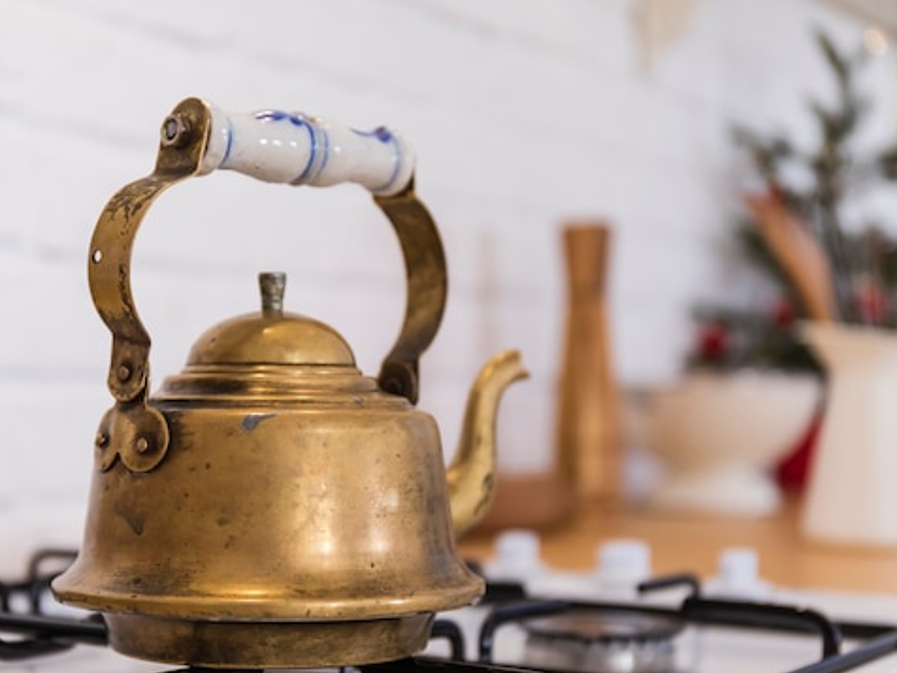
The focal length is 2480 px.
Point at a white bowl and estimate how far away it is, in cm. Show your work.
Pixel: (726, 438)
Edges: (649, 500), (818, 379)
Span in pixels = sqrt((818 - 649)^2 + (500 - 379)^2) = 208 px
Real span ≈ 19.9 cm
Depth = focal length * real span / span in pixels = 2480 * 19.9 / 208 = 237.3 cm
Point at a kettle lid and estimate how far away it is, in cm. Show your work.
Pixel: (272, 336)
Edges: (198, 338), (342, 336)
Span in pixels = sqrt((342 - 198)^2 + (338 - 336)^2) = 144 px
Real span ≈ 6.8 cm
Depth = focal length * real span / span in pixels = 2480 * 6.8 / 144 = 117.1 cm
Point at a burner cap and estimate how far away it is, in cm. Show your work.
Pixel: (603, 641)
Edges: (528, 640), (673, 643)
Span in pixels = sqrt((673 - 528)^2 + (643 - 640)^2) = 145 px
Real span ≈ 8.2 cm
Depth = focal length * real span / span in pixels = 2480 * 8.2 / 145 = 140.2 cm
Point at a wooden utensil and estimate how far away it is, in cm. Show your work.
Pixel: (796, 255)
Edges: (760, 195), (835, 317)
Span in pixels = sqrt((835 - 760)^2 + (317 - 195)^2) = 143 px
Real span ≈ 13.0 cm
Depth = focal length * real span / span in pixels = 2480 * 13.0 / 143 = 225.5 cm
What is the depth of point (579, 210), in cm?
244.8
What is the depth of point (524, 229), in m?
2.339
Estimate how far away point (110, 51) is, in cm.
177.9
